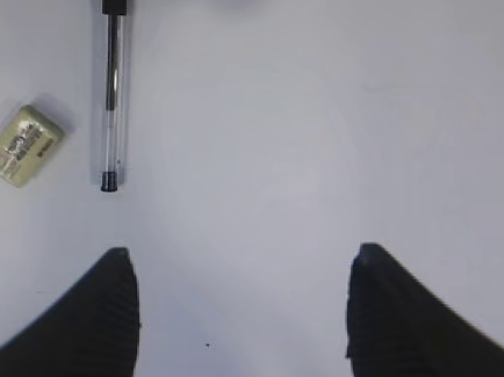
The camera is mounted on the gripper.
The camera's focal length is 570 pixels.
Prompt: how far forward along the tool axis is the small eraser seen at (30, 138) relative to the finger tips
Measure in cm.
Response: approx. 14.0 centimetres

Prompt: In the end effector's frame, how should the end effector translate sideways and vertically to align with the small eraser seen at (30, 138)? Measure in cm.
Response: left by 9.3 centimetres / down by 3.3 centimetres

